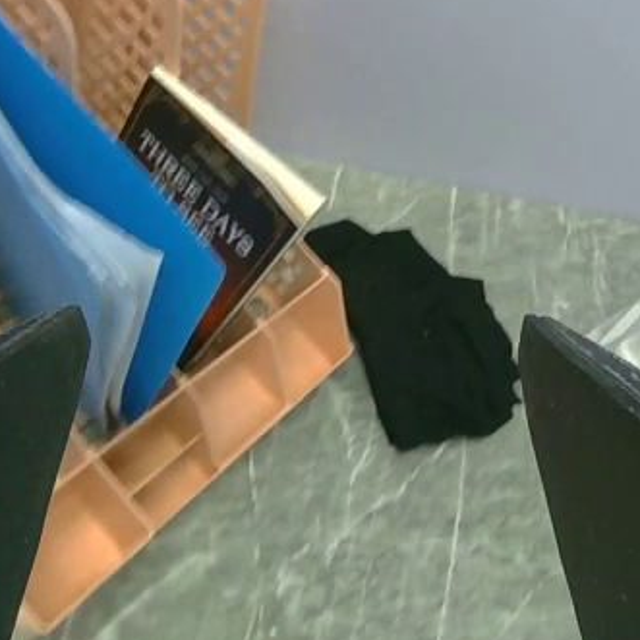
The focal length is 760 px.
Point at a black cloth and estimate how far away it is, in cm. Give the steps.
Position in the image: (432, 339)
Endpoints: (385, 232), (467, 436)
Size in the image = sqrt((467 - 385)^2 + (436 - 232)^2) = 220 px
True size ≈ 22.0 cm
Depth = focal length * true size / size in the image = 760 * 22.0 / 220 = 76.0 cm
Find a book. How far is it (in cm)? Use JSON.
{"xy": [246, 203], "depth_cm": 50.8}
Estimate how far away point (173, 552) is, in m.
0.559
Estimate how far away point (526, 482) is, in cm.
72.8
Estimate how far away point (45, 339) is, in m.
0.128
